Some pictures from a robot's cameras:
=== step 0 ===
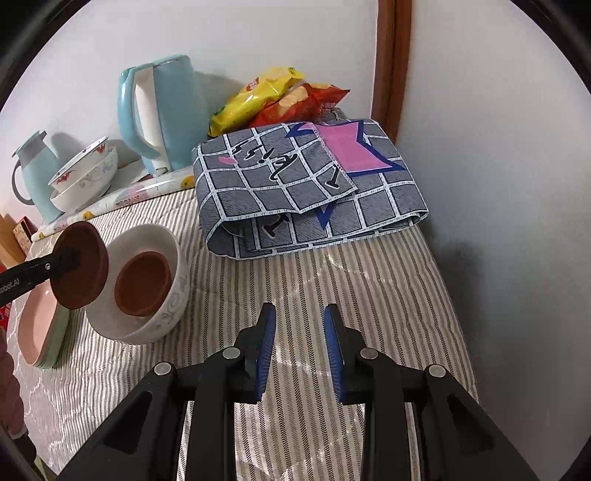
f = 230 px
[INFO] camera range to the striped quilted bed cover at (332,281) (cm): 22.2
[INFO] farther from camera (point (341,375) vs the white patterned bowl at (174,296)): white patterned bowl at (174,296)
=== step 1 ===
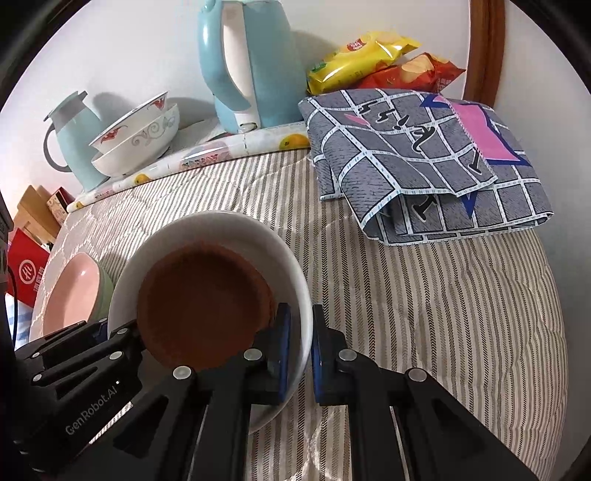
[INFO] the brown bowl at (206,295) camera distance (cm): 11.9
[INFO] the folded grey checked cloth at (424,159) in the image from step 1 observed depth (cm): 17.5
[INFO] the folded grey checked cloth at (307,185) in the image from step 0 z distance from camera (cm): 25.2
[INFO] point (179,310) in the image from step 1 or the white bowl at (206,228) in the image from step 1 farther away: white bowl at (206,228) in the image from step 1
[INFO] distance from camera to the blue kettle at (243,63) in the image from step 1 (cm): 19.5
